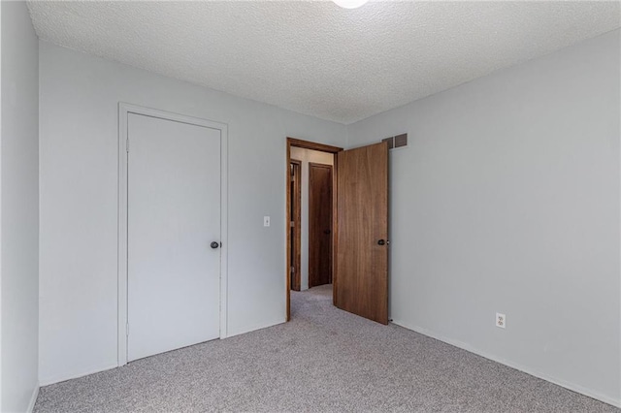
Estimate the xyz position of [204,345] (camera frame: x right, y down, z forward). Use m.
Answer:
(-0.97, 1.27, 2.83)

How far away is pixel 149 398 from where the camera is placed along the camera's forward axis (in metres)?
2.03

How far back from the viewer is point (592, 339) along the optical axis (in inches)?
81.7

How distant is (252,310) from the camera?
3234 mm

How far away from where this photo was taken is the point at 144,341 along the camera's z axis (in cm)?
257

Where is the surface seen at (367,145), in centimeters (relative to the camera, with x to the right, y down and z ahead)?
(67, -72, 368)

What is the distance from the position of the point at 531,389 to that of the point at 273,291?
7.63 ft

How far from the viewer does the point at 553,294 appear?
2.26 metres

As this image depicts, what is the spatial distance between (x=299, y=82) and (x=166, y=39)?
1.13 m

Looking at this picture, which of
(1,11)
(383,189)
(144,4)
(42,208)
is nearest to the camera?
(1,11)

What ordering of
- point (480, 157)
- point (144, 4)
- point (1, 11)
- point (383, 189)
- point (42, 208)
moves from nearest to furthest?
1. point (1, 11)
2. point (144, 4)
3. point (42, 208)
4. point (480, 157)
5. point (383, 189)

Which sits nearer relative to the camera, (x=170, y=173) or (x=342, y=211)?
(x=170, y=173)

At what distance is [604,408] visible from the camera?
194 centimetres

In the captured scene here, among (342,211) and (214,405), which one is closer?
(214,405)

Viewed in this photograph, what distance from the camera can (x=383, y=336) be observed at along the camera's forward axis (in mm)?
3043

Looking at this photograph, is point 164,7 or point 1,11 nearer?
point 1,11

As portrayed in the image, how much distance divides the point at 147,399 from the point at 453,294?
259cm

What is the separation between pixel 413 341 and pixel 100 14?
349 centimetres

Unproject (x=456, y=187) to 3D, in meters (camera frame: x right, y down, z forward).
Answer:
(1.35, -0.18, 2.88)

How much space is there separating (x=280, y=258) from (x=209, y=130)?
5.05 feet

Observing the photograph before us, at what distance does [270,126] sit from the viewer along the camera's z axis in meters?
3.40

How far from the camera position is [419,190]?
10.5 ft

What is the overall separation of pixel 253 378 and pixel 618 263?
2.55 m
